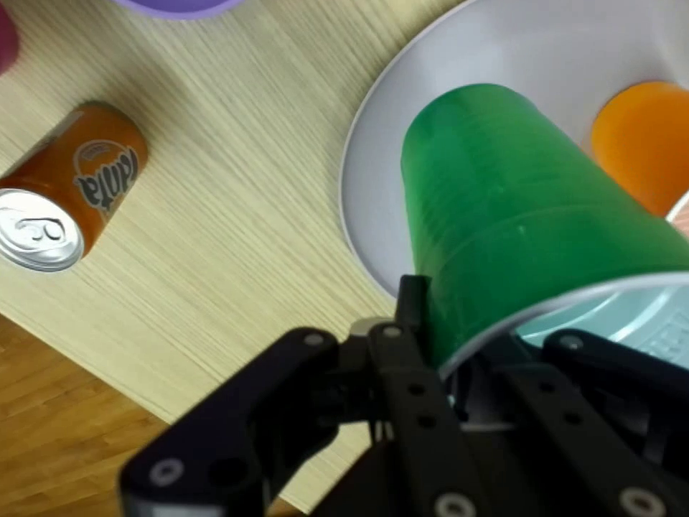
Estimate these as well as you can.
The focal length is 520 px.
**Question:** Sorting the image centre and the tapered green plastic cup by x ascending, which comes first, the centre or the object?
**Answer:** the centre

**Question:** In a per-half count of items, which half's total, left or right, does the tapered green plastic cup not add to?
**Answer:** left

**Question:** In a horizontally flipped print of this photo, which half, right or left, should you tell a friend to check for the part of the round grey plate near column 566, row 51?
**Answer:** left

